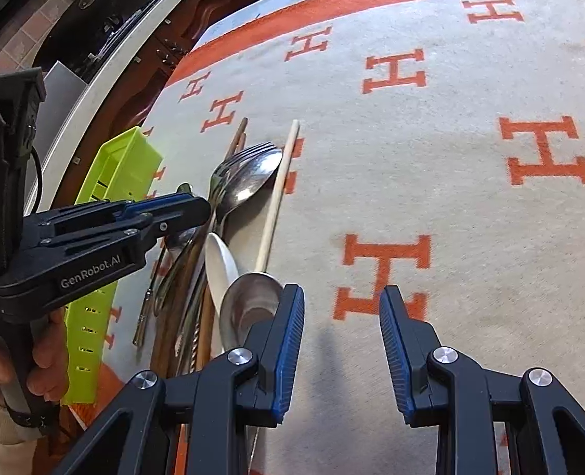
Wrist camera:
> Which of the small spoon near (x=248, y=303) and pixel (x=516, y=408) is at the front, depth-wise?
pixel (x=516, y=408)
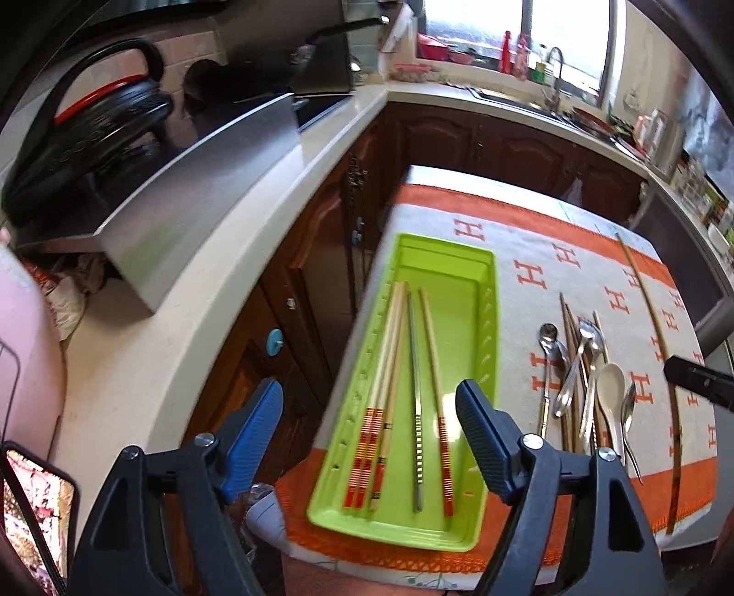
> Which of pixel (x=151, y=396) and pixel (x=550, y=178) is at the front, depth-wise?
pixel (x=151, y=396)
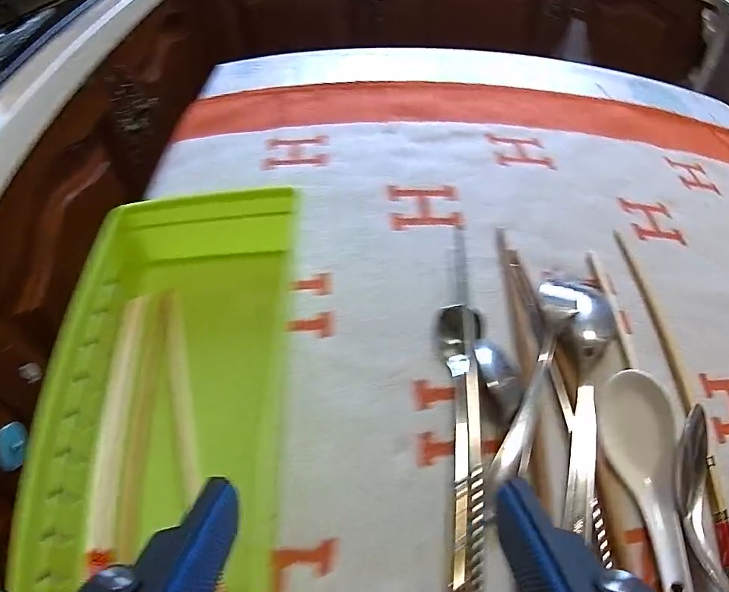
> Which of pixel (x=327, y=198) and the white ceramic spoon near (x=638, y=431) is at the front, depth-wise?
white ceramic spoon near (x=638, y=431)
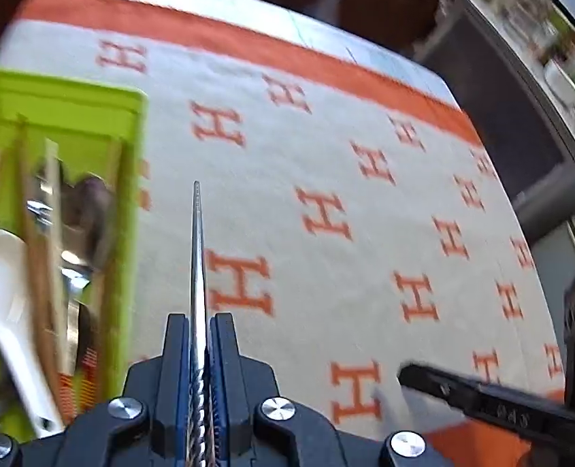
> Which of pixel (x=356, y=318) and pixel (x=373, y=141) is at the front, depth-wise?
pixel (x=356, y=318)
